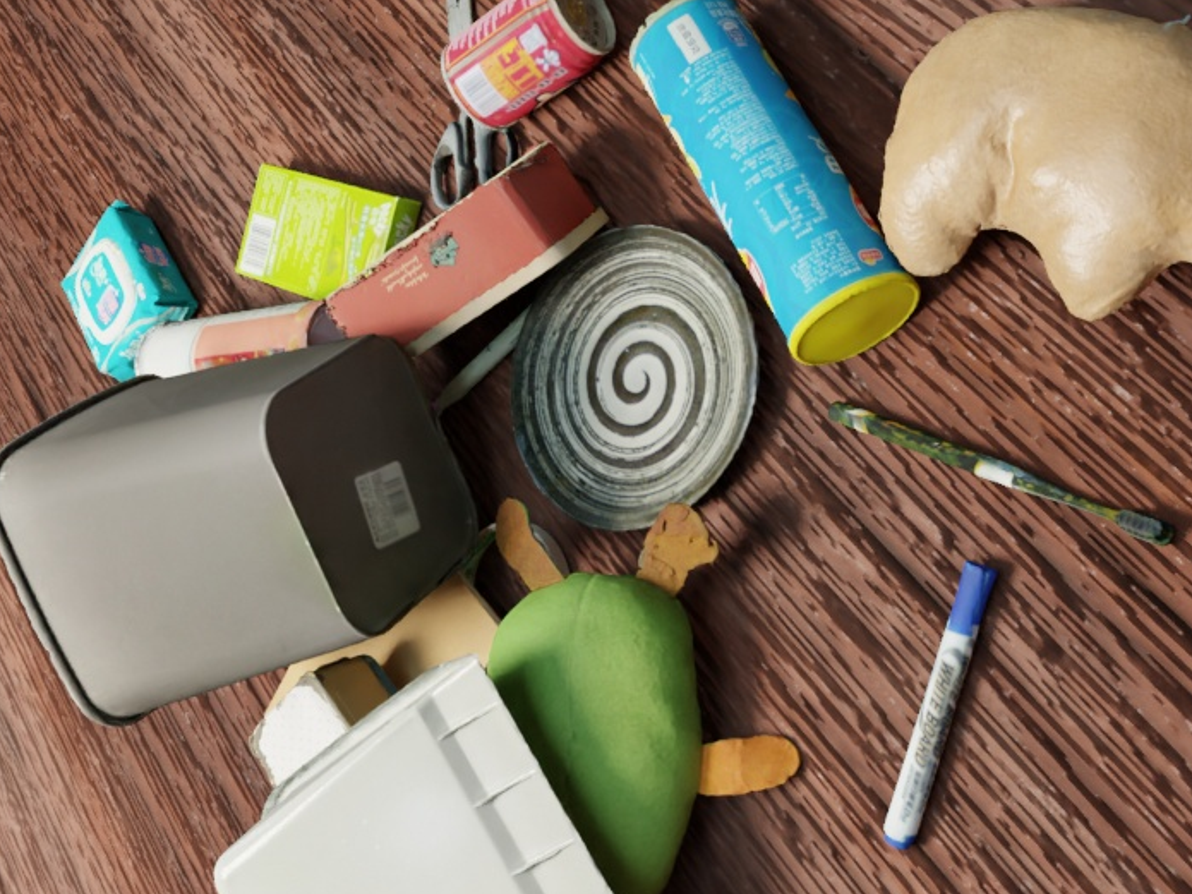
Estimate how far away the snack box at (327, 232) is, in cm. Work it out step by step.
Edges: (254, 185), (418, 224)
Actual span across the view ~ 12.1 cm
Apparent span = sqrt((418 - 254)**2 + (224 - 185)**2) = 169 px
Focal length ~ 1570 px
Depth = focal length * actual span / apparent span = 1570 * 12.1 / 169 = 112.4 cm
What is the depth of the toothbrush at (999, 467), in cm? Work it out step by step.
Edges: (828, 408), (1172, 537)
Actual span across the view ~ 17.9 cm
Apparent span = sqrt((1172 - 828)**2 + (537 - 408)**2) = 367 px
Depth = focal length * actual span / apparent span = 1570 * 17.9 / 367 = 76.6 cm
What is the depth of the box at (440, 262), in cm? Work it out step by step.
Edges: (309, 343), (565, 158)
Actual span across the view ~ 19.5 cm
Apparent span = sqrt((565 - 309)**2 + (343 - 158)**2) = 316 px
Depth = focal length * actual span / apparent span = 1570 * 19.5 / 316 = 96.9 cm
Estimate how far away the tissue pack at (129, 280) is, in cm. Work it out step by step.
Edges: (114, 201), (125, 380)
Actual span across the view ~ 14.4 cm
Apparent span = sqrt((125 - 114)**2 + (380 - 201)**2) = 179 px
Depth = focal length * actual span / apparent span = 1570 * 14.4 / 179 = 126.3 cm
